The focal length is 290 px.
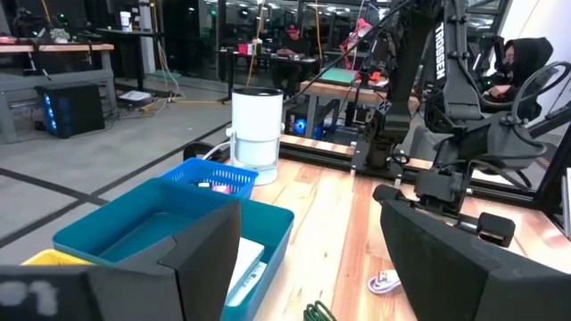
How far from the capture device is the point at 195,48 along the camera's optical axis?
529.6 centimetres

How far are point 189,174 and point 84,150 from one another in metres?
2.605

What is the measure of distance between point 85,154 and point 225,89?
3165 mm

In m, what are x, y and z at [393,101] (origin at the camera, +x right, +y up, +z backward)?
(0.231, 0.135, -0.625)

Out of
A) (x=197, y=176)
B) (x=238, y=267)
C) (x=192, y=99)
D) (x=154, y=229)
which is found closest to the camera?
(x=238, y=267)

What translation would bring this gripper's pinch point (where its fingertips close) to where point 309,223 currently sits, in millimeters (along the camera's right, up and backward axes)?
(29, -88, -408)

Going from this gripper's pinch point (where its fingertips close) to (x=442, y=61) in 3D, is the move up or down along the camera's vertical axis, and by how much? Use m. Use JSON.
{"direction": "up", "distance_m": 0.184}

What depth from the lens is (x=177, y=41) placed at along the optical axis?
17.279ft

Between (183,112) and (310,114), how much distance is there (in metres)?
2.481

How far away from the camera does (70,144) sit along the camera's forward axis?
2681 millimetres

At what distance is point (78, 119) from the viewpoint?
2.848 m

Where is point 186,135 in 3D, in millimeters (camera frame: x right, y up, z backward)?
(-1106, 312, -3186)

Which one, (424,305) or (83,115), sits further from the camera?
(83,115)

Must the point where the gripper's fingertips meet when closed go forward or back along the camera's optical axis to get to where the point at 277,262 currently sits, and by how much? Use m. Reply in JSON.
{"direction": "forward", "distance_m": 0.273}

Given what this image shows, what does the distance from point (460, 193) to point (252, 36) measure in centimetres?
460.2

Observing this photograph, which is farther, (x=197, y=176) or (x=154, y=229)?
(x=197, y=176)

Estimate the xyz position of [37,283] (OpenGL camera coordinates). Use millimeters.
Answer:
(-31, -15, -35)

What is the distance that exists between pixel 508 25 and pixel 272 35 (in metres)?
2.971

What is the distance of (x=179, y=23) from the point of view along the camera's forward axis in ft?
16.798

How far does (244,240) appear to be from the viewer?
40.3 cm

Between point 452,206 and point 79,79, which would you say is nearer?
point 452,206

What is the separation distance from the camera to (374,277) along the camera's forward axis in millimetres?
403

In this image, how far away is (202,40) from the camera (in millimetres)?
5211

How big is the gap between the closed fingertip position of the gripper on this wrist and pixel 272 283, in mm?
311

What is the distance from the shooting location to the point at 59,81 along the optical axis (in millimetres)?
2762

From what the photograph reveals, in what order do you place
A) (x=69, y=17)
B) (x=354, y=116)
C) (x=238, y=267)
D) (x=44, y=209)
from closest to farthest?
(x=238, y=267)
(x=44, y=209)
(x=354, y=116)
(x=69, y=17)

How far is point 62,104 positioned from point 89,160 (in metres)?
0.724
